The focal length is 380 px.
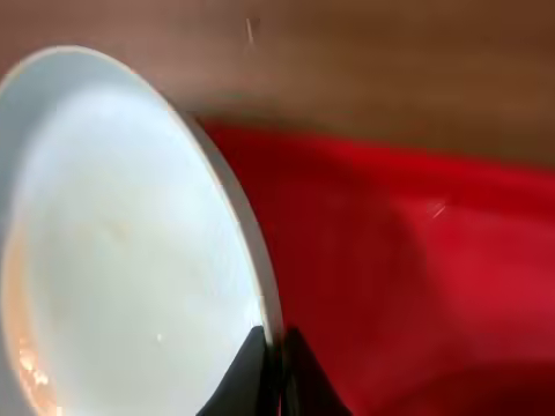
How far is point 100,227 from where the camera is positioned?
0.127 metres

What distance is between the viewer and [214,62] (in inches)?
5.43

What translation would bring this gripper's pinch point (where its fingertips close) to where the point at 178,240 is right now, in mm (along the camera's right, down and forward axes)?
(-29, -25, 18)

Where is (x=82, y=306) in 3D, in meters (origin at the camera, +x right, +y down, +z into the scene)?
(-0.070, 0.036, 0.134)

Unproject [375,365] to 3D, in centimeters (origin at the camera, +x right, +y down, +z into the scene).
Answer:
(3.3, 5.4, 12.9)

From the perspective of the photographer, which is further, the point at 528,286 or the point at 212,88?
the point at 212,88

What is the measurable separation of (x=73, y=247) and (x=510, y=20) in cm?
15.9

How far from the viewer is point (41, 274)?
0.140 m

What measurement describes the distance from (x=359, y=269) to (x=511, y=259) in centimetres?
4.6

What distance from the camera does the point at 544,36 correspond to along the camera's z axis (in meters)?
0.108

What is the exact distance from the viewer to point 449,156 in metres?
0.117

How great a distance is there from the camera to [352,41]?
12.3cm

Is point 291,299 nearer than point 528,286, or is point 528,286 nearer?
point 528,286

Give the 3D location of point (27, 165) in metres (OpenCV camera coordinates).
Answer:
(-0.092, -0.016, 0.137)

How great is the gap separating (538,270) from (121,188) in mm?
130

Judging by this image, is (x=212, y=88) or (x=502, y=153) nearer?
(x=502, y=153)

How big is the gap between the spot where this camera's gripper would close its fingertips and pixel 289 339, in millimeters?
13

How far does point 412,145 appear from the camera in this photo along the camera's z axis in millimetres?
120

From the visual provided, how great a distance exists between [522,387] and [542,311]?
0.025m

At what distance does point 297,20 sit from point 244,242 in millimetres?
80

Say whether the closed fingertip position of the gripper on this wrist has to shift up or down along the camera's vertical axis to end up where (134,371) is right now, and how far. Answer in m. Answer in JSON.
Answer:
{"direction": "down", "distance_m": 0.022}

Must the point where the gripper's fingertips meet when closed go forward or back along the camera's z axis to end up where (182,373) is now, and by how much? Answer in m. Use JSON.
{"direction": "forward", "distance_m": 0.026}

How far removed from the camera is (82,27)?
0.154 metres

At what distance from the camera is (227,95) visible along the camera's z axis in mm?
138

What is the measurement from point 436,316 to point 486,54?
3.24 inches
